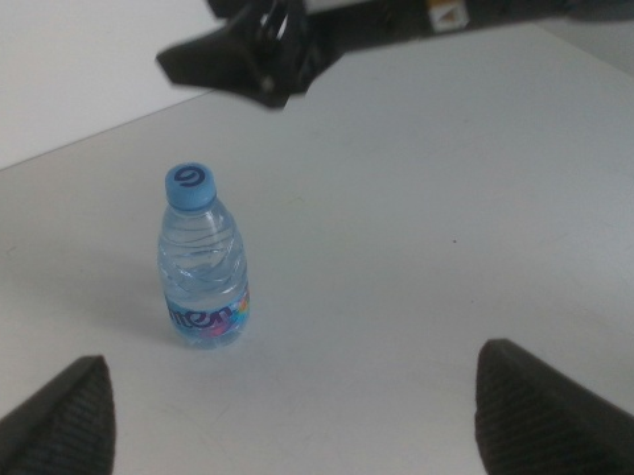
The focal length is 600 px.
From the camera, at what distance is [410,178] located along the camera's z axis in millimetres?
611

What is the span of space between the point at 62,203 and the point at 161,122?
151 mm

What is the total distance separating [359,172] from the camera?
2.026 ft

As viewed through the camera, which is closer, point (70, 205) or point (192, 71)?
point (192, 71)

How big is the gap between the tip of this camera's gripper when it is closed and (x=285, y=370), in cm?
35.2

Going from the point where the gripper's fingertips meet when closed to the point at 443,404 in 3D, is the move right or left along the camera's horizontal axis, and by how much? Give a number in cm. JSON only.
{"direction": "right", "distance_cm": 9.4}

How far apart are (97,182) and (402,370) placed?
1.175 ft

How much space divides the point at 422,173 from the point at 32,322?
0.39 metres

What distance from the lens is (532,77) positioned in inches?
28.66

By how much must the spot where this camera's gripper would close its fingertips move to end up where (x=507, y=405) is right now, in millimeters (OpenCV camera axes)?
(35, 0, -13)

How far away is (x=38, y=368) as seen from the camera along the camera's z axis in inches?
18.07

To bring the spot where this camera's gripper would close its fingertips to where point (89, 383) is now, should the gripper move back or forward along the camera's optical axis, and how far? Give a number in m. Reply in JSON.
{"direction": "back", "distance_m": 0.018}

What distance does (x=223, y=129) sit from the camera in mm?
661

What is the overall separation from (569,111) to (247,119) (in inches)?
14.16

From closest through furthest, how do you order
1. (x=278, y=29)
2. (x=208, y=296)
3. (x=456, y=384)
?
(x=278, y=29) → (x=208, y=296) → (x=456, y=384)

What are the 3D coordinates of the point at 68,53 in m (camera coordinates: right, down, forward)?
(-0.241, -0.179, 0.573)

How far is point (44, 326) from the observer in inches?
19.12

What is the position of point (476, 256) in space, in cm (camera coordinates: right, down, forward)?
(14.2, 1.7, 54.4)

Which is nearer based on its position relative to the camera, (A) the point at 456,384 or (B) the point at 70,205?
(A) the point at 456,384

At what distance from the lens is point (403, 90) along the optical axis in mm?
710

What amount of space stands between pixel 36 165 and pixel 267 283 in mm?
294

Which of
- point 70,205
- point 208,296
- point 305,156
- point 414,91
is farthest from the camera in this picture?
point 414,91

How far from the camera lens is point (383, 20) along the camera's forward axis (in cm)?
28.6

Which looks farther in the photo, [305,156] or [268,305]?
[305,156]

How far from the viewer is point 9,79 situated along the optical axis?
21.87 inches

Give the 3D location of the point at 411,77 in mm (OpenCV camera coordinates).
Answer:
(113, -193, 729)

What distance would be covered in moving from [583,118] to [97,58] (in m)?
0.52
